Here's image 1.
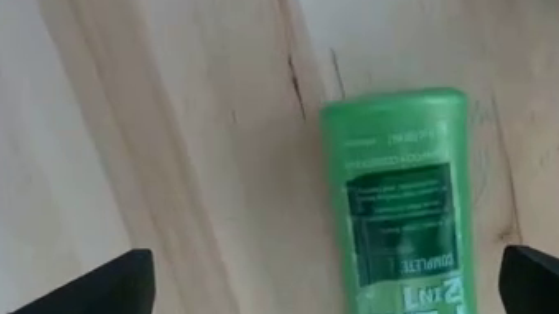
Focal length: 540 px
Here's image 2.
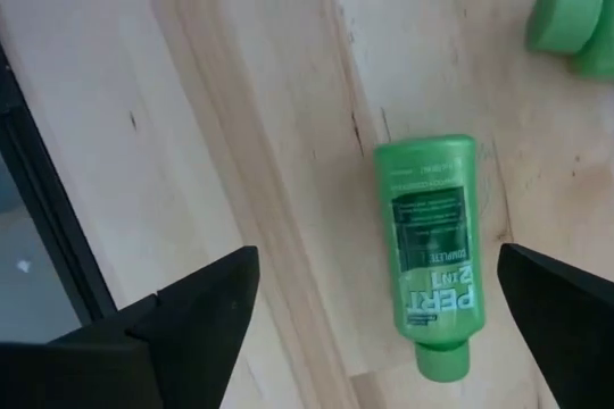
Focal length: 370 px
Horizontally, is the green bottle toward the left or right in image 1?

right

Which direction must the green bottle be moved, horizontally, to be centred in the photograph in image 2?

left

